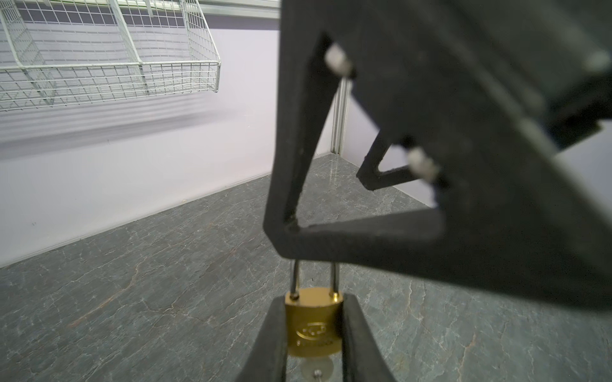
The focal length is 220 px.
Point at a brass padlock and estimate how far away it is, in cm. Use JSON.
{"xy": [313, 305], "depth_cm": 8.3}
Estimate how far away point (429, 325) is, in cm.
32.9
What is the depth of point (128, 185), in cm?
48.2
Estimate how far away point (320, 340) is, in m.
0.07
